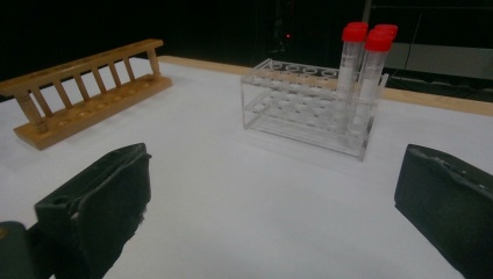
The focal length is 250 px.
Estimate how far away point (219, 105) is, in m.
0.411
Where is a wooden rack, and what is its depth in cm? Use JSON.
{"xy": [50, 127], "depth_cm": 35.0}
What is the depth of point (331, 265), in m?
0.183
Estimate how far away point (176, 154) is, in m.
0.307
